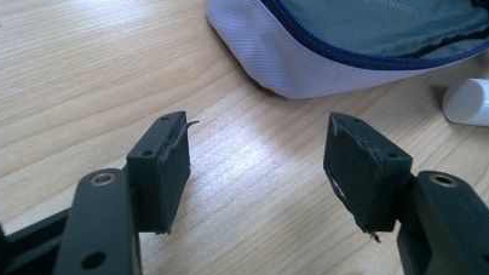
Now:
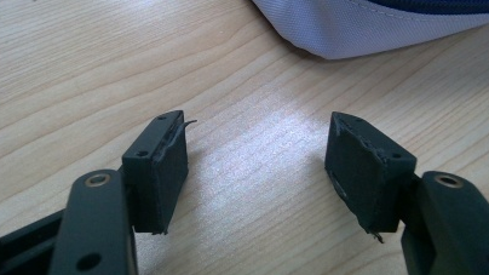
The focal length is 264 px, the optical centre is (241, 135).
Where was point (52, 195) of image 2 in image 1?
hidden
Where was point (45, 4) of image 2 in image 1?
[10, 31]
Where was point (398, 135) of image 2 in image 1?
hidden
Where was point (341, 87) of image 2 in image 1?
[303, 123]
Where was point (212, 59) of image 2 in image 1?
[185, 95]
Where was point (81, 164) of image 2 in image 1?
[53, 202]
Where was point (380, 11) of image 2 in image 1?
[334, 65]
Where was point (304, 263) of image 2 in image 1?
out of view
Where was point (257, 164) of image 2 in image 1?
[228, 197]
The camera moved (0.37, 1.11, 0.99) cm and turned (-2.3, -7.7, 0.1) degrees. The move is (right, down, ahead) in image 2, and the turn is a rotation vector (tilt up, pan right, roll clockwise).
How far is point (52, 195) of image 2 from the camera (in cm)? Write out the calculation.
Match in image 1: hidden, so can't triangulate
Depth by eye: about 10.1 cm
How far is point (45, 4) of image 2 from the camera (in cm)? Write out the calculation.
Match in image 1: (10, 31)
Lens distortion: small
With the camera's turn undone = (10, 31) rotated by (2.3, 7.7, -0.1) degrees = (63, 30)
Shift in y = 30 - 4 = 26 px
Pixels from centre = 30 - 135 = -105 px
Depth = (focal length * move down - pixels from centre * move ahead) / shift = (264 * 1.11 - (-105) * 0.99) / 26 = (293.04 - (-103.95)) / 26 = 396.99 / 26 = 15.3 cm
